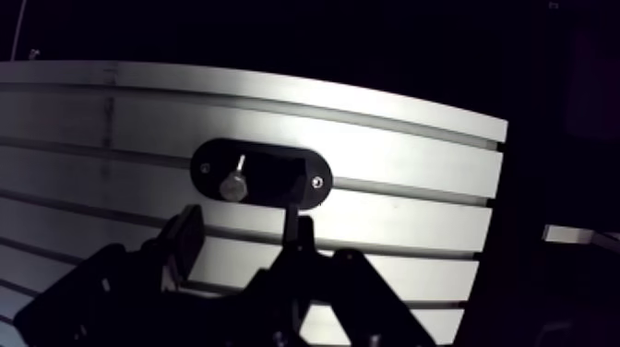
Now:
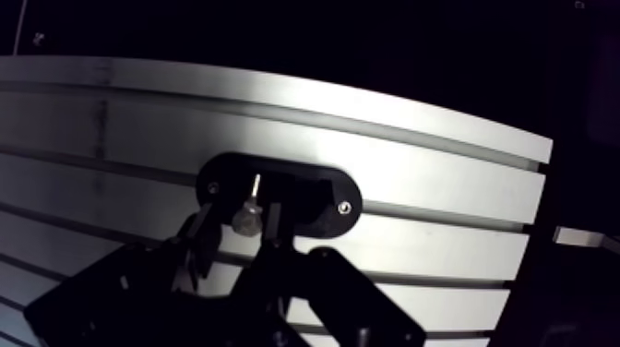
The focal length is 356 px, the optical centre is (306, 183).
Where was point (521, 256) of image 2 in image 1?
[486, 228]
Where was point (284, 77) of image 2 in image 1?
[268, 75]
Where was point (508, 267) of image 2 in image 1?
[475, 239]
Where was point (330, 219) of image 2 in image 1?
[305, 192]
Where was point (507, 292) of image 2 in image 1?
[477, 263]
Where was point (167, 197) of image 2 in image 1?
[166, 179]
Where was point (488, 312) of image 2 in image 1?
[460, 283]
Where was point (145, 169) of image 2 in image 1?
[146, 156]
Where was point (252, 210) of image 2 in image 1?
[237, 178]
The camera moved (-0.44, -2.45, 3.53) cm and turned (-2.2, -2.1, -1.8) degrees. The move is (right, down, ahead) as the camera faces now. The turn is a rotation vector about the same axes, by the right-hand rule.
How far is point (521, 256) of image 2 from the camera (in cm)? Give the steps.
In image 1: (486, 228)
Lens distortion: too large to triangulate
Depth by eye ~ 24.6 cm
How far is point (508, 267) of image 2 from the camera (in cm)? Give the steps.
In image 1: (475, 239)
Lens distortion: too large to triangulate
Depth by eye ~ 24.6 cm
